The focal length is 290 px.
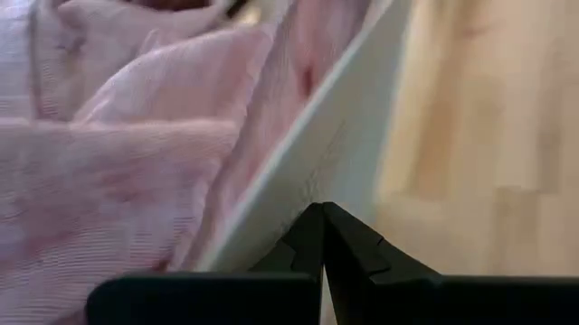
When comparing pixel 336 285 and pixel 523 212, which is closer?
pixel 336 285

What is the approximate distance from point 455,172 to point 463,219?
1.97 inches

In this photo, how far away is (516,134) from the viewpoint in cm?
30.4

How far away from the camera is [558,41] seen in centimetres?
36.2

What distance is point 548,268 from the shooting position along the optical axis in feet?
0.771

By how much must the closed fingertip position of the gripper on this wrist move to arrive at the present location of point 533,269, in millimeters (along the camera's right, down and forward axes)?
(187, 66, 127)

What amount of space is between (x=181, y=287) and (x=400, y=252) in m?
0.050

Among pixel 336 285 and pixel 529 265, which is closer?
pixel 336 285

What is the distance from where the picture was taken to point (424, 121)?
33.4 cm

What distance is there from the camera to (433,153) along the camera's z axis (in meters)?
0.309

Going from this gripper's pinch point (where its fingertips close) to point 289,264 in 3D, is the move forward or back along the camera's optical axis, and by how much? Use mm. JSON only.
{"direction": "back", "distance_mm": 47}

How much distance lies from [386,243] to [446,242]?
0.741 ft

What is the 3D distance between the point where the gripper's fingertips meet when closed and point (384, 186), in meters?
0.207

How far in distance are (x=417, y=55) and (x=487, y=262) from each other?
0.908 feet

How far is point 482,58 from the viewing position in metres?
0.371

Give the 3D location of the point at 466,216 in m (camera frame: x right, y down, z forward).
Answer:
(0.161, 0.047, 0.268)

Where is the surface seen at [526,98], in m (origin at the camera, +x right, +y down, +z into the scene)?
(0.264, -0.075, 0.325)

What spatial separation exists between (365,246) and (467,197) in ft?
0.839

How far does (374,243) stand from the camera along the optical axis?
0.233ft

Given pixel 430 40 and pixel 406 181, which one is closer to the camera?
pixel 406 181

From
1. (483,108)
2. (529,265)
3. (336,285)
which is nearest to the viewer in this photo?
(336,285)

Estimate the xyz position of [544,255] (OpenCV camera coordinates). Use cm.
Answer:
(21.0, 7.4, 24.1)

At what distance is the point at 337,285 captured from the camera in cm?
8.0

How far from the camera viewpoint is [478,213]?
0.877 ft

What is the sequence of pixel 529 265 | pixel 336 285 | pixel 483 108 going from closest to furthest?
1. pixel 336 285
2. pixel 529 265
3. pixel 483 108

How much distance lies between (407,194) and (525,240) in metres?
0.101

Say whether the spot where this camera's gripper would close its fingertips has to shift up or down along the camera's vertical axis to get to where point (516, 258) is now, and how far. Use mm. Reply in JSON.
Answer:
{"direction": "down", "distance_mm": 59}
